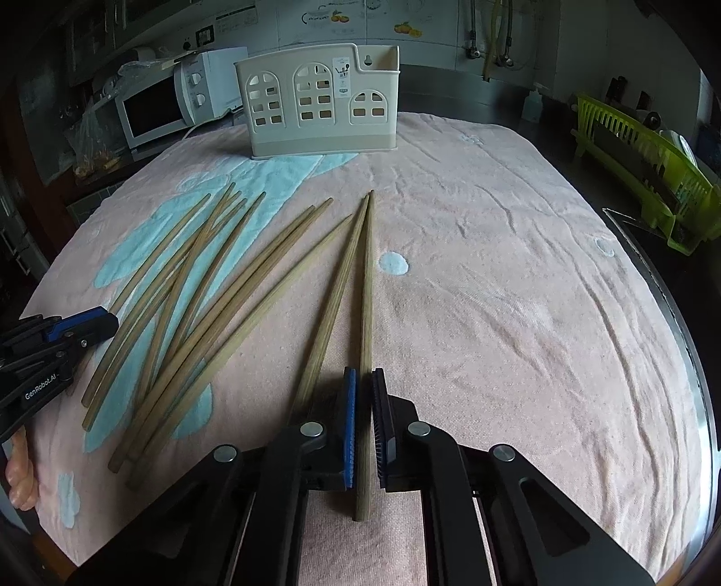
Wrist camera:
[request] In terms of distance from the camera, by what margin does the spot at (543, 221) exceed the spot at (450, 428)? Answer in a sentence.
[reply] The spot at (543, 221) sits deeper in the scene than the spot at (450, 428), by 101 mm.
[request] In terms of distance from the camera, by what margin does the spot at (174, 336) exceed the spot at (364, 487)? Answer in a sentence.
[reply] The spot at (174, 336) sits deeper in the scene than the spot at (364, 487), by 48 mm.
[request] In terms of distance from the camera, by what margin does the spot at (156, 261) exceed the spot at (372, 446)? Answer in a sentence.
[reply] The spot at (156, 261) sits deeper in the scene than the spot at (372, 446), by 85 mm.
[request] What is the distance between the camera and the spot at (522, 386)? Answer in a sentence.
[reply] From the look of it, the spot at (522, 386) is 124 mm from the camera.
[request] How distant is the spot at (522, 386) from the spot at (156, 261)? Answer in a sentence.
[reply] The spot at (522, 386) lies at a distance from the spot at (156, 261) of about 288 mm.
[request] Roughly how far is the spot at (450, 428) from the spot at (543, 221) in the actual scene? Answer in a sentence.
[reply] The vector from the spot at (450, 428) to the spot at (543, 221) has a length of 218 mm.
